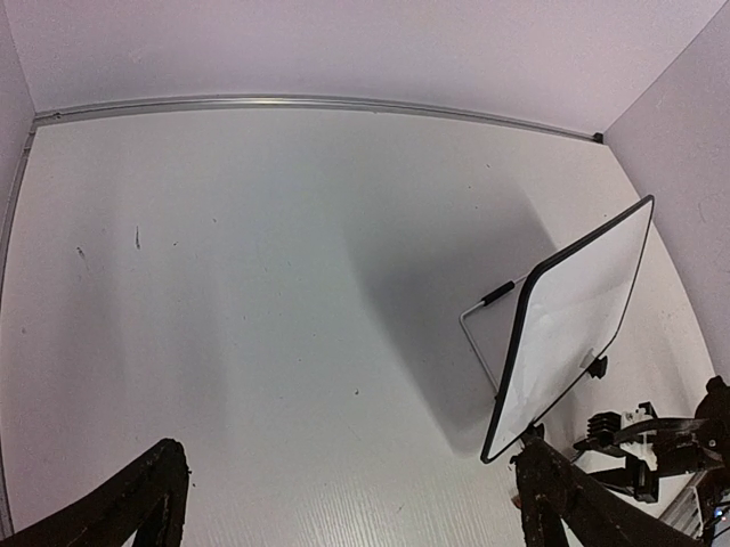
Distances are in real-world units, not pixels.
Query: Now find how far point (128,320) is from point (29,325). Tell me briefly.
Result: About 10.7 cm, straight-line.
Query: From the camera, how far is point (29,325)? Tell me briefly.
Result: Depth: 27.3 cm.
Query: the depth at point (601,39)? Tell me briefly.
Result: Looks like 52.3 cm.
Query: Estimate the distance that separates point (345,274) and point (601,39). Tell me briefly.
Result: ~63.4 cm
Query: Check: point (545,334) nearer than 51 cm to camera?
Result: Yes
Query: What is the depth value of point (128,320)? Tell me briefly.
Result: Depth: 31.0 cm.
